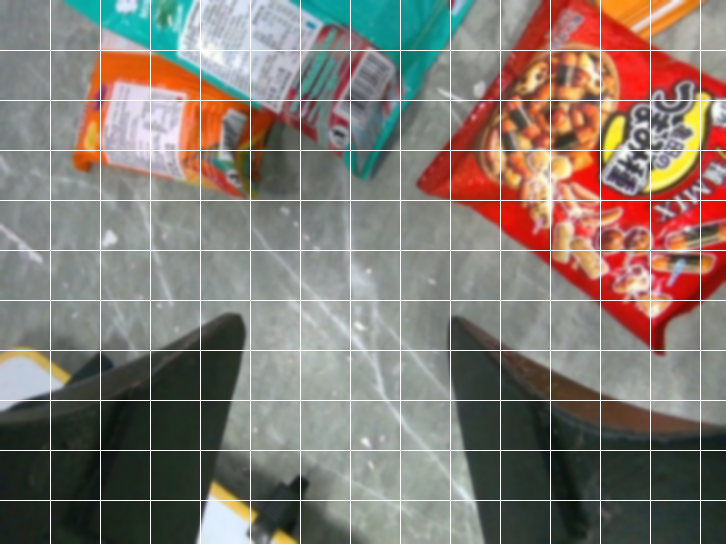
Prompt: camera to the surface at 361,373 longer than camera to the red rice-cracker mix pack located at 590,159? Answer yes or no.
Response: Yes.

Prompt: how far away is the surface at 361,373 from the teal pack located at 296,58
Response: About 17.0 centimeters.

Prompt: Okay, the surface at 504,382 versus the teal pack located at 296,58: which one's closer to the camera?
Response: The surface at 504,382.

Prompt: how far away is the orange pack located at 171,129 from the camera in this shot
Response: About 23.9 centimeters.

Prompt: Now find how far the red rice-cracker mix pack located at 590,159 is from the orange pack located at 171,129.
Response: About 20.9 centimeters.

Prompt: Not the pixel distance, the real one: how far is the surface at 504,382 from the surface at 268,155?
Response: About 22.0 centimeters.

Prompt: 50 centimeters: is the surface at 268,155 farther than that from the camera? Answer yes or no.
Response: No.

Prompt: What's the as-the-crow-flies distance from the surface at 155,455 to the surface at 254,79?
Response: About 18.7 centimeters.

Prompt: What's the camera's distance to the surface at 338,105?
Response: About 22.1 centimeters.

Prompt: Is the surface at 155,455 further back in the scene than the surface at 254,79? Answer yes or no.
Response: No.

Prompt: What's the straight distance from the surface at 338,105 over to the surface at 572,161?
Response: About 11.3 centimeters.

